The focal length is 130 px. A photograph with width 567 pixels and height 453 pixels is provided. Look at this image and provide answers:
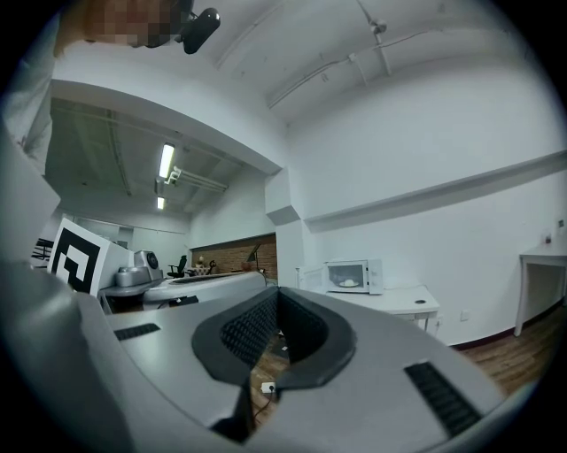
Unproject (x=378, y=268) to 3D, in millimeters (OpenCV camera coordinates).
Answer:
(638, 302, 760)

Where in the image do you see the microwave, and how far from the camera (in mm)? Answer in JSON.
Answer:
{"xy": [353, 275], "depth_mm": 925}

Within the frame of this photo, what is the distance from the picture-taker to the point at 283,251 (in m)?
1.569

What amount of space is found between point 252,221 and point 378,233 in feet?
5.825

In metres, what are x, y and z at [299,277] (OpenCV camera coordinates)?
(0.099, 0.338, 0.801)

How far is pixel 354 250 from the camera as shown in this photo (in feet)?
3.968

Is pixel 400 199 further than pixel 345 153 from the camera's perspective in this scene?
No

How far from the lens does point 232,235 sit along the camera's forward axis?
2584mm

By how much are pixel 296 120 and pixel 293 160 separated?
78.7cm

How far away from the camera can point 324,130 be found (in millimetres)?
1441

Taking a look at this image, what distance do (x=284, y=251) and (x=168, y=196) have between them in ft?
14.503

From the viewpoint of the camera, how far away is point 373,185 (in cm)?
102.8

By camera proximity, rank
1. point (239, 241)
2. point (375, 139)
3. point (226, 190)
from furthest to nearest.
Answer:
point (226, 190) > point (239, 241) > point (375, 139)

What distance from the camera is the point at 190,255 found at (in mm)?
4935

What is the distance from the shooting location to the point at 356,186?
1131 mm

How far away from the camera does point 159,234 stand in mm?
4209

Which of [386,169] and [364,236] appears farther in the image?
[364,236]

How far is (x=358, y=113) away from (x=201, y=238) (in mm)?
4834
